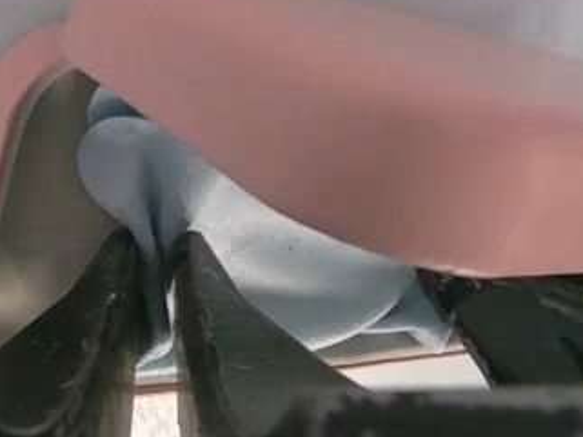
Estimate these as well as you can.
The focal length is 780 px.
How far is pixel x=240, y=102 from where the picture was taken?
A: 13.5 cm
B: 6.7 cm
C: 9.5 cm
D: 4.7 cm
B
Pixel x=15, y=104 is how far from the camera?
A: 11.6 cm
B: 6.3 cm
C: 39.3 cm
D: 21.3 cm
A
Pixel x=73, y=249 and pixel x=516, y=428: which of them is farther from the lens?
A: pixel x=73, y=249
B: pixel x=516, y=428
A
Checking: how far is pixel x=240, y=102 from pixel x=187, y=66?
0.9 cm
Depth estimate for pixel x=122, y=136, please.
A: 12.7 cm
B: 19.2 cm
A
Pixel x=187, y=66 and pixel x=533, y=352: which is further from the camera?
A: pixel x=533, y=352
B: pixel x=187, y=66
A
